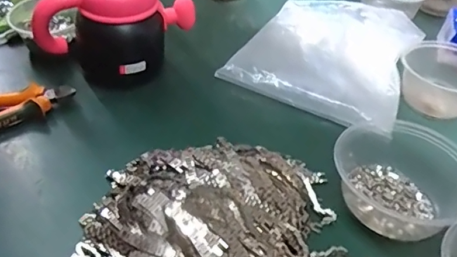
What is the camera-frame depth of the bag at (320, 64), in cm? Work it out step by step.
Edge pixels: (219, 68), (391, 130)
Physical size parallel to the image plane ≈ 26.8 cm
Apparent size = √((391 − 219)² + (130 − 68)²) = 183 px
Focal length ≈ 460 px
Distance from the camera = focal length × physical size ÷ apparent size = 460 × 26.8 ÷ 183 = 67.4 cm
